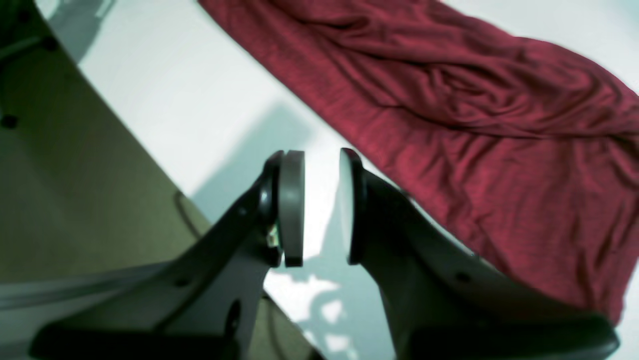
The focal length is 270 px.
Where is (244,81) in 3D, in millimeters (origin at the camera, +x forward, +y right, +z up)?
(300, -83, 109)

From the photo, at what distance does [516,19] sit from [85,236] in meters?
1.355

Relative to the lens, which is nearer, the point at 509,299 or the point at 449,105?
the point at 509,299

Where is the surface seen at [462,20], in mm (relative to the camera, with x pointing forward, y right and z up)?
(286, 149, 168)

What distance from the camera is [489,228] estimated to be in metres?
0.250

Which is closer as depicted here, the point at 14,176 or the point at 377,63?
the point at 377,63

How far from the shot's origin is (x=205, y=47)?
0.311 m

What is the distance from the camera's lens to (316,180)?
0.275 meters

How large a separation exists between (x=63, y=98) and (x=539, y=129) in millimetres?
1532

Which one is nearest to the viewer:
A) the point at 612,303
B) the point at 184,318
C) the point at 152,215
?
the point at 184,318

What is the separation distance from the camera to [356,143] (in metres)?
0.276

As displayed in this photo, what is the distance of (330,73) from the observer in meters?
0.292

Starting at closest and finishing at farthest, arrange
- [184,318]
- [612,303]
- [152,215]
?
[184,318] → [612,303] → [152,215]

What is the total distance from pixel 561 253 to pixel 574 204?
1.87 inches

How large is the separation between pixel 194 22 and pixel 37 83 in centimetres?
132.0

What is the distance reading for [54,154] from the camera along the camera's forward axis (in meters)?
1.063

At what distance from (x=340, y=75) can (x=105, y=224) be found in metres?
1.126

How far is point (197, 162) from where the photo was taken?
11.26 inches

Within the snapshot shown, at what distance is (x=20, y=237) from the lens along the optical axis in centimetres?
101.8

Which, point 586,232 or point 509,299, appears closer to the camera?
point 509,299

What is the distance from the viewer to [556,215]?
24.9 cm

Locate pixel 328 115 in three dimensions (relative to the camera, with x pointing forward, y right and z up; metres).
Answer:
(0.284, 0.008, 0.067)

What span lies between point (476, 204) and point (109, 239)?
1.203 m
